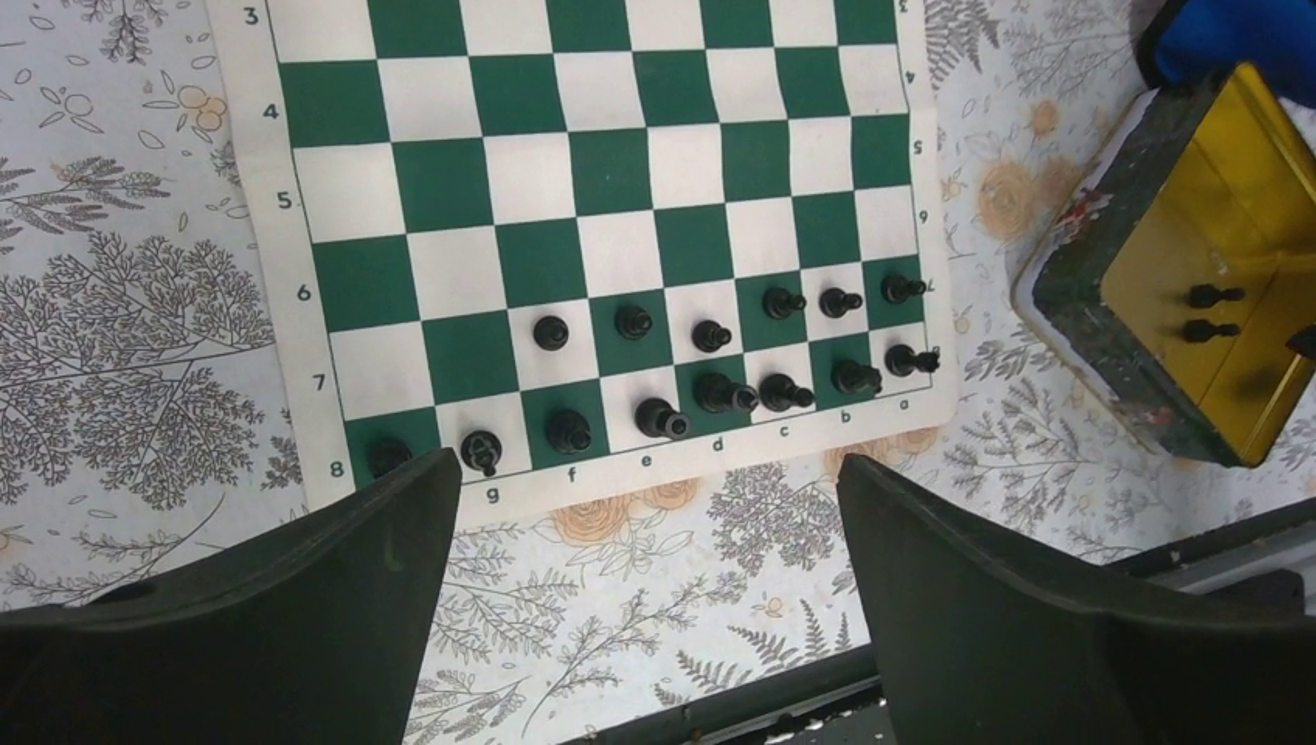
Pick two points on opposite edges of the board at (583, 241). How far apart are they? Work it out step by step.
Physical size: about 33.1 cm
Opposite edges: (263, 269), (939, 211)
Apparent size = sqrt((939 - 263)^2 + (269 - 211)^2) = 678 px
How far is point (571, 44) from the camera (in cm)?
29.7
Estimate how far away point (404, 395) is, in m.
0.285
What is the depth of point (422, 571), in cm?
12.4
